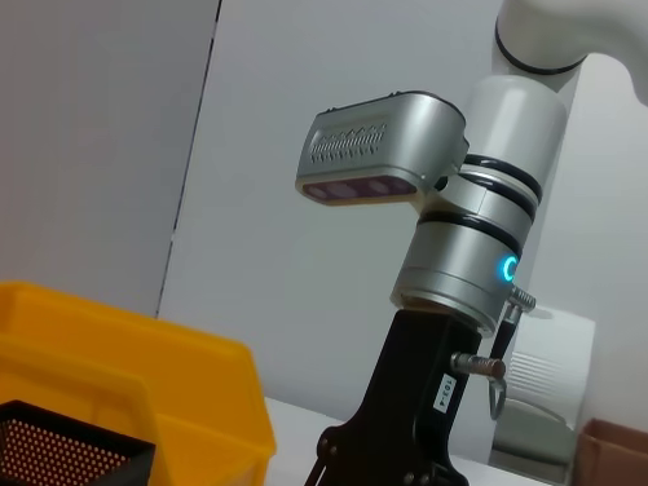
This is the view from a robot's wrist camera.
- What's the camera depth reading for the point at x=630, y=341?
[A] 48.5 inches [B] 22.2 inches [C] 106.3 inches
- C
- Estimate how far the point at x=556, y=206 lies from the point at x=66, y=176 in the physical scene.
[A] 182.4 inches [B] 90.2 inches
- B
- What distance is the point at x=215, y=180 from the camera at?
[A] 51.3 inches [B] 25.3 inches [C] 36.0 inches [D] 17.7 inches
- C
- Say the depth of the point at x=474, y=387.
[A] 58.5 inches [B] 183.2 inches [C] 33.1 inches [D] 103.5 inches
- C
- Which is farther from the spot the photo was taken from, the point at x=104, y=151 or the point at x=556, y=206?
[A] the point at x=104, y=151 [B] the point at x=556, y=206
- B
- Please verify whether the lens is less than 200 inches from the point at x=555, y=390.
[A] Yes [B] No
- A
